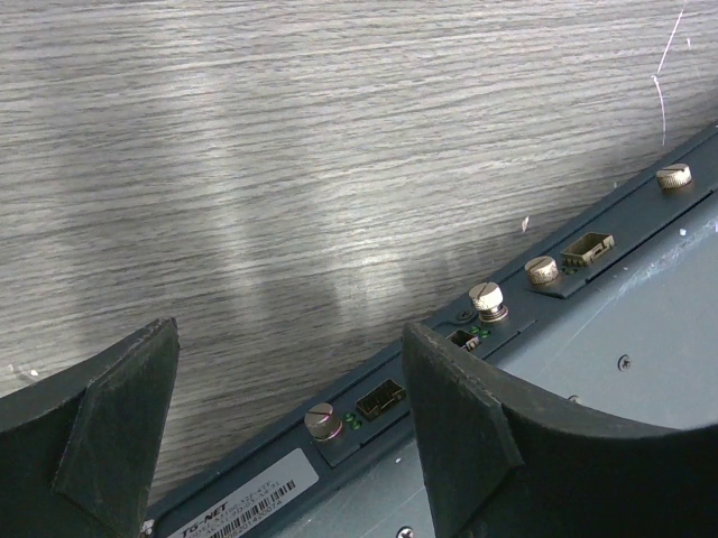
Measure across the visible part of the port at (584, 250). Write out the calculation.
Actual size ≈ 1.9 cm
Endpoints: (565, 264), (609, 234)
Size in pixels = √((609 - 565)² + (264 - 234)²) = 53 px
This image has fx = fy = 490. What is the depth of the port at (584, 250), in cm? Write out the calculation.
Depth = focal length × actual size / size in pixels = 490 × 1.9 / 53 = 17.6 cm
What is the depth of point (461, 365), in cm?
10.3
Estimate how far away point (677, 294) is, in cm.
16.1
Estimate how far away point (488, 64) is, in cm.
17.8
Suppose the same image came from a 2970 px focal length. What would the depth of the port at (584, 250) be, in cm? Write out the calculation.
Depth = focal length × actual size / size in pixels = 2970 × 1.9 / 53 = 106.5 cm
